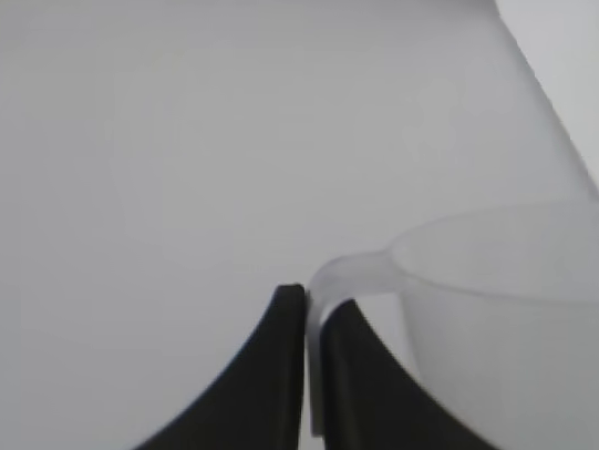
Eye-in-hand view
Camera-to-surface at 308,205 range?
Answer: 512 mm
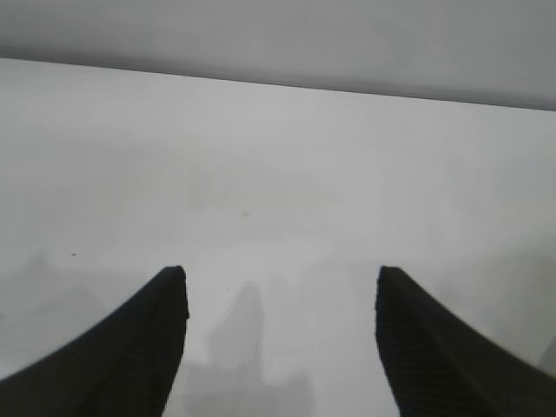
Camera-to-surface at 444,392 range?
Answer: 80 mm
